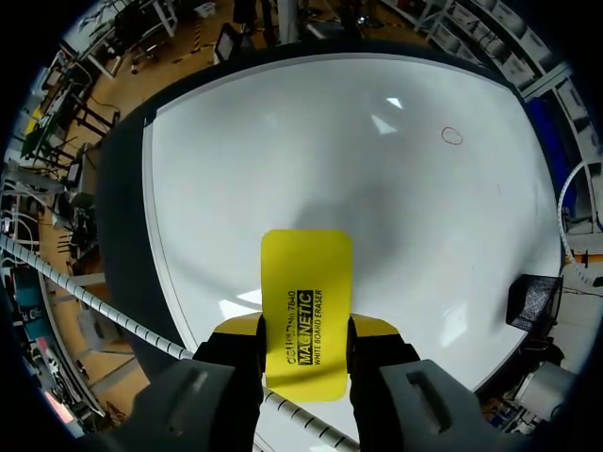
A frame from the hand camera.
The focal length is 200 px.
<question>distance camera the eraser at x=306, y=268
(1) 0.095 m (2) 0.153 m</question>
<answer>1</answer>
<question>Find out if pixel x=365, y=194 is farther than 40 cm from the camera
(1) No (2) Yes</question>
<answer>1</answer>
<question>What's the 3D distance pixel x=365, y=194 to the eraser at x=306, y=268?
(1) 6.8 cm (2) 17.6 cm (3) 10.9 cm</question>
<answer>3</answer>
